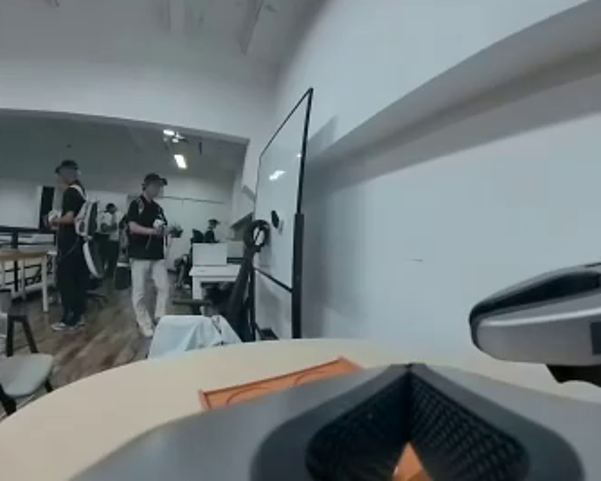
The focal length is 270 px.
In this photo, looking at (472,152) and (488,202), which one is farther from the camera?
(472,152)

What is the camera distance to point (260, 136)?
306.0 cm

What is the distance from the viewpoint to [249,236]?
1628 mm

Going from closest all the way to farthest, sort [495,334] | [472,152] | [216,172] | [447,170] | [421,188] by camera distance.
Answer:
1. [495,334]
2. [472,152]
3. [447,170]
4. [421,188]
5. [216,172]

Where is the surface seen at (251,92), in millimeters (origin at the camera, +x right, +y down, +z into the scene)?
(-639, -1641, 2999)

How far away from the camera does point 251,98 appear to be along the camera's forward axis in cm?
300.4

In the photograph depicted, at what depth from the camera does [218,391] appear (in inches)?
14.94

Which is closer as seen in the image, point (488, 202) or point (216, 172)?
point (488, 202)

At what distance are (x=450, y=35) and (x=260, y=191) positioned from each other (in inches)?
66.47

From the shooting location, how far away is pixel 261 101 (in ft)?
9.976

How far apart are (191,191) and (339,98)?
445.9cm

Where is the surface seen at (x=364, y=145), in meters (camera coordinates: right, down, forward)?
(0.270, -0.437, 1.175)

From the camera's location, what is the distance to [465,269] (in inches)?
24.98

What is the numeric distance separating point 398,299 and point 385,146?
63.2cm

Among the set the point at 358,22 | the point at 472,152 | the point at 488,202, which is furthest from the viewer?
the point at 358,22

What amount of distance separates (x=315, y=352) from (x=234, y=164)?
16.184 ft

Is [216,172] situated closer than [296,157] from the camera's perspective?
No

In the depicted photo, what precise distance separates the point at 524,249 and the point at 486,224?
0.130 m

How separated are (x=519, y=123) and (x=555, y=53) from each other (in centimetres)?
19.2

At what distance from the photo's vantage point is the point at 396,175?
3.195ft

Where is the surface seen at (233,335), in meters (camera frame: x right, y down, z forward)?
(-0.358, 0.478, 1.419)

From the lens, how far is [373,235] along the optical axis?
3.650 feet

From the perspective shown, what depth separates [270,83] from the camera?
120.22 inches
